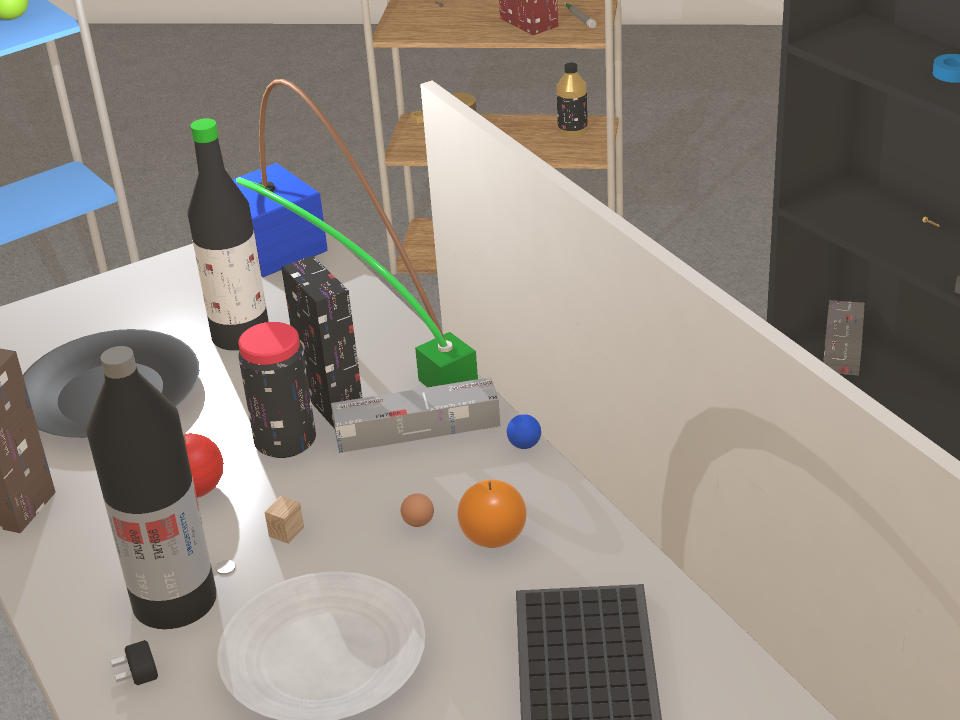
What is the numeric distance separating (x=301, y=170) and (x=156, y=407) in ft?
8.995

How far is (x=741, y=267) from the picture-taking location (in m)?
3.650

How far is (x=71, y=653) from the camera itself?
1.588 meters

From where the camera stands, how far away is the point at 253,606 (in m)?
1.600

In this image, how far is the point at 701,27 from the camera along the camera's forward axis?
15.605 ft

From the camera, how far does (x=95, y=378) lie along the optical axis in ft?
6.470

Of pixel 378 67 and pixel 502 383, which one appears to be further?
pixel 378 67

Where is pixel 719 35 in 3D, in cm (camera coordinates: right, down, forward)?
(71.4, -96.7, 470.2)

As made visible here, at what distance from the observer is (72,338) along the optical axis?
2.057 m

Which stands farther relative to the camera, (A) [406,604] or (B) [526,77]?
(B) [526,77]

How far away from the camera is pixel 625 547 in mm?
1666

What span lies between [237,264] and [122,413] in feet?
1.650

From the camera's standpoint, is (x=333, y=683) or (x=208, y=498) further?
(x=208, y=498)

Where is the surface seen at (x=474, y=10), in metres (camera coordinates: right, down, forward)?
(-0.012, -0.774, 3.492)

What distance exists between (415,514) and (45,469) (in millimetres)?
428

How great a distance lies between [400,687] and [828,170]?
1.526m

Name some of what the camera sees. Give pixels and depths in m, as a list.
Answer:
- ball (417,510): 1.690 m
- box (323,333): 1.787 m

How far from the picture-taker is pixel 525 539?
1686 millimetres
